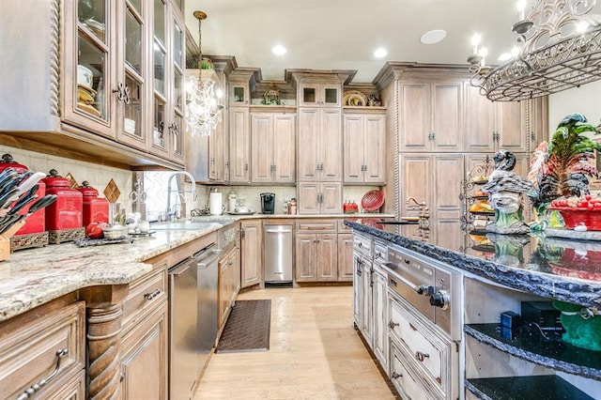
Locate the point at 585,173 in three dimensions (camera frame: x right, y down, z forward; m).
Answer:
(1.41, -0.13, 1.49)

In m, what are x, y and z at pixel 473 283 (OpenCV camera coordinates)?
(0.61, 0.29, 1.05)

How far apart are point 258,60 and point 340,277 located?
3.10 metres

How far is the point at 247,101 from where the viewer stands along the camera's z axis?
4.29m

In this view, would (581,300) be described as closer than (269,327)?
Yes

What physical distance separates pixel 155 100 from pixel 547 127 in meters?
5.02

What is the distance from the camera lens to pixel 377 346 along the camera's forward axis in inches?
77.5

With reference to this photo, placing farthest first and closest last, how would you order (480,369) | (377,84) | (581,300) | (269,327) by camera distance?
(377,84) → (269,327) → (480,369) → (581,300)

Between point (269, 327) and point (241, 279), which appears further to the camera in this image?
point (241, 279)

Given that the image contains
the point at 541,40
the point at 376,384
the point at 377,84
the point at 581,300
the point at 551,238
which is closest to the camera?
the point at 581,300

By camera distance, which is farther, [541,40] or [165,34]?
[541,40]

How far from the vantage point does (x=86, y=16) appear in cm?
125

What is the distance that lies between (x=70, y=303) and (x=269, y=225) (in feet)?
10.8

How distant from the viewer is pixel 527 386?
103cm

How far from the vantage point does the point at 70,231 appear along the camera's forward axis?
1.40 metres

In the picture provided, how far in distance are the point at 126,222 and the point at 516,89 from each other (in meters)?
2.68

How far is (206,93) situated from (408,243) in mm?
2209

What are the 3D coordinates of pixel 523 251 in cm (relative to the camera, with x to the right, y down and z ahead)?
(79, 18, 107)

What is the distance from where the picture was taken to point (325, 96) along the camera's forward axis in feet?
14.3

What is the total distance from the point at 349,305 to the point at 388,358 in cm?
156

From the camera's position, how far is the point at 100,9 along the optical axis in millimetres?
1358

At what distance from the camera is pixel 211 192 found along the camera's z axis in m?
4.19

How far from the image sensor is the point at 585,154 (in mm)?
1457
